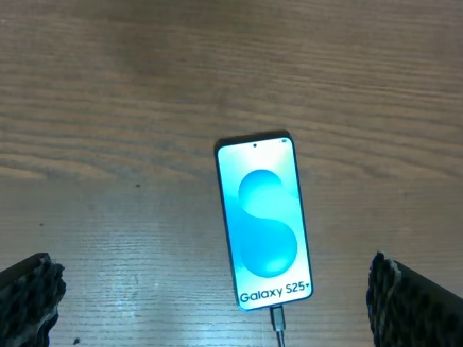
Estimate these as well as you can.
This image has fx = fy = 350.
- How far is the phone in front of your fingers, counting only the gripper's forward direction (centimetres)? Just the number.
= 19.8
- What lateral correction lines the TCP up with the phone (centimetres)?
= 4.0 to the right
